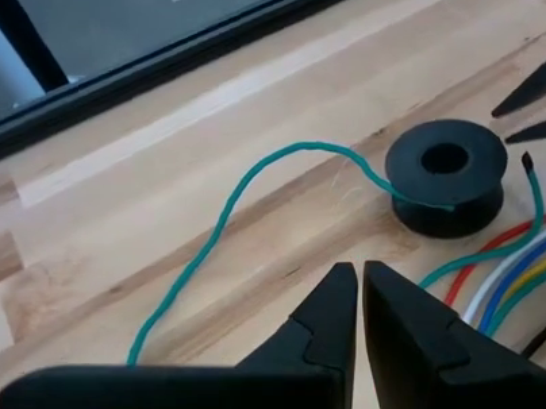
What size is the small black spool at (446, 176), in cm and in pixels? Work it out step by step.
True size ≈ 7.1 cm
Endpoints: (446, 120), (446, 238)
Apparent size = 238 - 120 = 118 px
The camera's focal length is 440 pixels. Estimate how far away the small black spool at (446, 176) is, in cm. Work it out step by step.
Distance from the camera = focal length · true size / apparent size = 440 · 7.1 / 118 = 26.5 cm
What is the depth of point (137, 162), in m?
0.31
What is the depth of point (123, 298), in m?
0.26
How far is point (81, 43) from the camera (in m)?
1.66
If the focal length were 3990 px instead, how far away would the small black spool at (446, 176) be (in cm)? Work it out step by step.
Distance from the camera = focal length · true size / apparent size = 3990 · 7.1 / 118 = 240.1 cm
